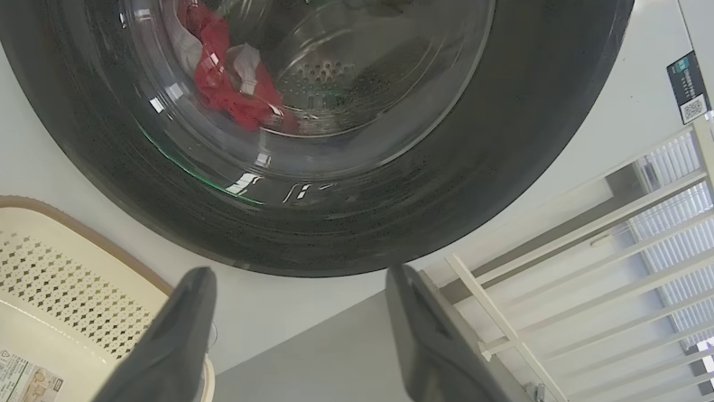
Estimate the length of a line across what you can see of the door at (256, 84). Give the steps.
Actual size ~ 48.2 cm
Endpoints: (19, 84), (604, 84)
Size in the image = 604 - 19 = 585 px
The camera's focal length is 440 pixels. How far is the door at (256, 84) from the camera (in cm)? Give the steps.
Depth = focal length * actual size / size in the image = 440 * 48.2 / 585 = 36.3 cm
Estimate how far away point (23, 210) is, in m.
0.45
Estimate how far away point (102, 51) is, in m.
0.37
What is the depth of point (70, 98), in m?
0.38
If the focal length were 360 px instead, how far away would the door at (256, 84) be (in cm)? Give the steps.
Depth = focal length * actual size / size in the image = 360 * 48.2 / 585 = 29.7 cm
